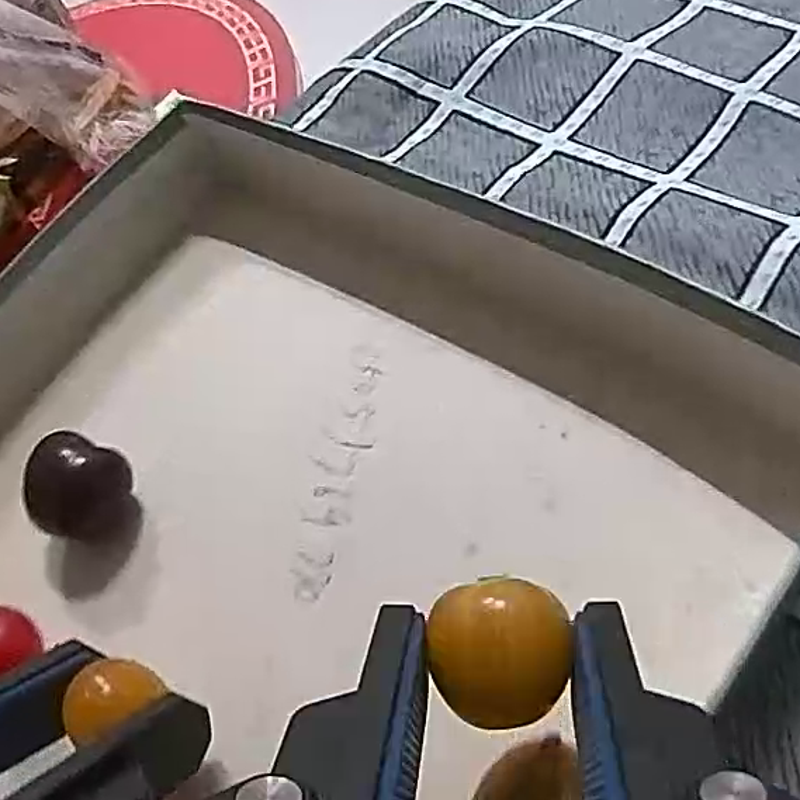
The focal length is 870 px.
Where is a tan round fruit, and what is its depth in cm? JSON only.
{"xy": [502, 646], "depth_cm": 10.9}
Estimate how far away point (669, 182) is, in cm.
21.6
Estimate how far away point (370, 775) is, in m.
0.080
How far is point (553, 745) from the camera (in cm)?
14.3
